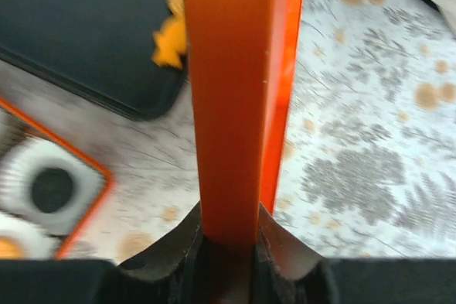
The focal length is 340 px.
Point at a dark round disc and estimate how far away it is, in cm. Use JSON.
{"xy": [53, 184], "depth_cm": 33.7}
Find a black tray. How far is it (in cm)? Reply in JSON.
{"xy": [67, 24], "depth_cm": 36.0}
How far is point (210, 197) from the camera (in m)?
0.09
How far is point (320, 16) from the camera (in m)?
0.44
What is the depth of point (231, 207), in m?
0.09
